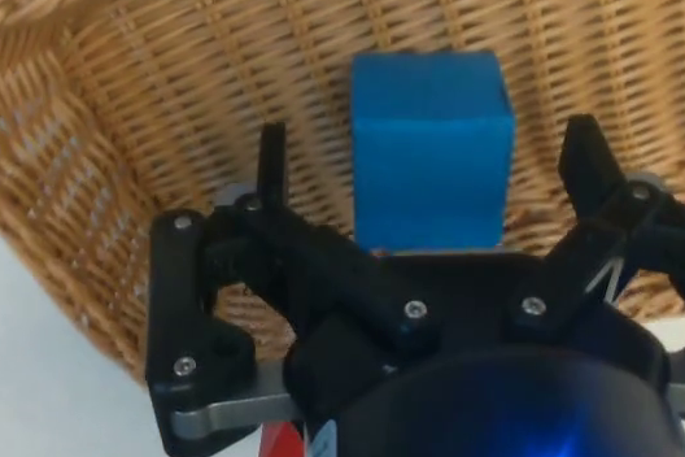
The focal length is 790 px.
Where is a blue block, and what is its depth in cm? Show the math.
Pixel: (433, 121)
Edge pixels: (355, 153), (512, 150)
Apparent span = sqrt((512 - 355)^2 + (153 - 150)^2) = 157 px
Real span ≈ 4.6 cm
Distance from the camera = focal length * real span / apparent span = 790 * 4.6 / 157 = 23.1 cm
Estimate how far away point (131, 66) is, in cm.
28.8
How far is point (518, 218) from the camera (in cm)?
31.3
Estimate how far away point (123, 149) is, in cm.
31.1
